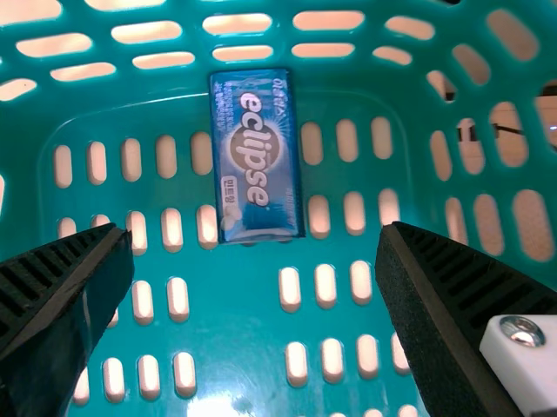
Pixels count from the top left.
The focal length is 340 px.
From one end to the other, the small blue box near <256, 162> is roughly 76 mm.
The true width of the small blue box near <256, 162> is 37 mm.
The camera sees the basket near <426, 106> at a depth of 154 mm.
